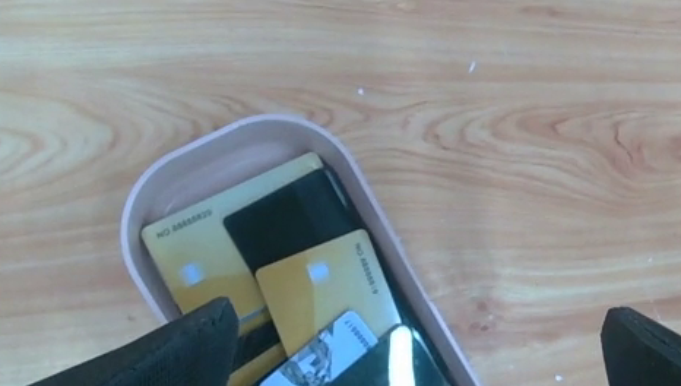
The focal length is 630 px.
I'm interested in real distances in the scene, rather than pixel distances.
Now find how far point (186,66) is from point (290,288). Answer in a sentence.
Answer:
In the real scene, point (290,288) and point (186,66) are separated by 4.7in, point to point.
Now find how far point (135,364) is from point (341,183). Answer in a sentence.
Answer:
In the real scene, point (341,183) and point (135,364) are separated by 8.0in, point to point.
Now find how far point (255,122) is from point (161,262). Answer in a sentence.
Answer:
In the real scene, point (161,262) and point (255,122) are separated by 3.0in, point to point.
